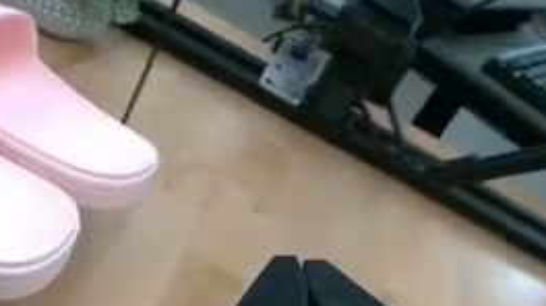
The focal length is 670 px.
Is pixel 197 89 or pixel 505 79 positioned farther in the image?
pixel 505 79

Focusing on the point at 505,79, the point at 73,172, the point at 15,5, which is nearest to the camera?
the point at 73,172

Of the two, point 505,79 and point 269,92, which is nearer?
point 269,92

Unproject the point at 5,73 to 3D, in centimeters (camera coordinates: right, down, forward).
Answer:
(-17.4, -5.1, 42.9)

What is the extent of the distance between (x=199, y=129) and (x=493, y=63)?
0.66 metres

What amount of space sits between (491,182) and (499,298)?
0.785 feet

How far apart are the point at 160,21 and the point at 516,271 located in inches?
18.89

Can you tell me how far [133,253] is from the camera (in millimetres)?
454

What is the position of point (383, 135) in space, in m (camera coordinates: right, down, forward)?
(0.130, -0.020, 0.801)

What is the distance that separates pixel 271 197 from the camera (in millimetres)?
598

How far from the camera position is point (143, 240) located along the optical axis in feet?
1.54

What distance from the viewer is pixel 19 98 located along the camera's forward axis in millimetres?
416

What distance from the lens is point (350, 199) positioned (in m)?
0.67

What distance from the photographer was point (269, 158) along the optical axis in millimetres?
656

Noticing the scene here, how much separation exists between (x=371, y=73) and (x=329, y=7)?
0.08m

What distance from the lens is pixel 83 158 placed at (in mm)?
390

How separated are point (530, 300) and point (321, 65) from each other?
32.6 cm

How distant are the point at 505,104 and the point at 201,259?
730mm

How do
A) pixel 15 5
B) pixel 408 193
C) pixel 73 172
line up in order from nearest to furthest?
1. pixel 73 172
2. pixel 15 5
3. pixel 408 193

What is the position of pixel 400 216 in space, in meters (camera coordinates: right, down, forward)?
(0.129, 0.065, 0.691)

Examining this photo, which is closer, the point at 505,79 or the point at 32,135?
the point at 32,135

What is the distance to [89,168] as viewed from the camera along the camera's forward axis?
0.38m

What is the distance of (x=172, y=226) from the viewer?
498 mm
